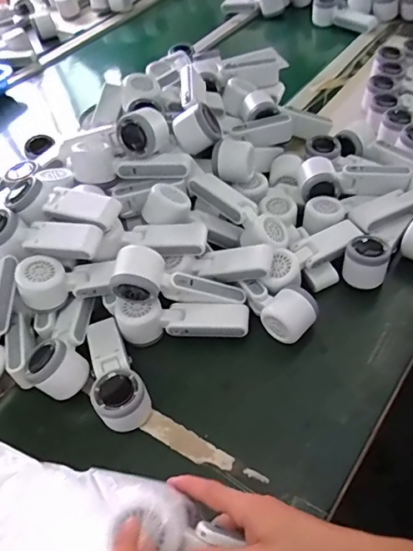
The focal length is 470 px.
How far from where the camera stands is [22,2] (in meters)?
1.494

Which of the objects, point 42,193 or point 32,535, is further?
point 42,193

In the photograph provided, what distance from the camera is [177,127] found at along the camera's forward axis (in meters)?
0.731

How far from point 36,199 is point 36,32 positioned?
35.19 inches

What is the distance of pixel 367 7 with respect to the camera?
1.151 m

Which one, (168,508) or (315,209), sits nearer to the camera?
(168,508)

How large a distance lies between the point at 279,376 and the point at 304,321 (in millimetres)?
74

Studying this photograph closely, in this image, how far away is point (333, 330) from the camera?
0.588 meters

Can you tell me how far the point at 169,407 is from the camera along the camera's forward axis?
55.9cm

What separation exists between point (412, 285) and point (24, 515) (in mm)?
554

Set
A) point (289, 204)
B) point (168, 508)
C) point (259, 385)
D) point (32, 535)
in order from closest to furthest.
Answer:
point (168, 508)
point (32, 535)
point (259, 385)
point (289, 204)

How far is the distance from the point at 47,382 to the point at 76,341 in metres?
0.062

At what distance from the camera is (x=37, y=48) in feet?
4.433

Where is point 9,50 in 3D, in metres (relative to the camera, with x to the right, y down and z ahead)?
(-0.482, -0.547, 1.306)

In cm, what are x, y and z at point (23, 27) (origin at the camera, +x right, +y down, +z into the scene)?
(-45.9, -62.3, 134.7)

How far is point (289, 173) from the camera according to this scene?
76.1 centimetres

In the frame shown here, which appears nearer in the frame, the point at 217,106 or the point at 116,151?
the point at 116,151

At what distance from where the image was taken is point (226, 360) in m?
0.585

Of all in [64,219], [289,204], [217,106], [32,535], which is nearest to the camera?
[32,535]

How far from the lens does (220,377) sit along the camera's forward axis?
57.2 centimetres

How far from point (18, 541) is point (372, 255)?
49.9cm

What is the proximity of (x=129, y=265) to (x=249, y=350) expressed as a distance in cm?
17.9

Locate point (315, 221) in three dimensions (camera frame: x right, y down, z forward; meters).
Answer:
(0.156, -0.074, 0.676)
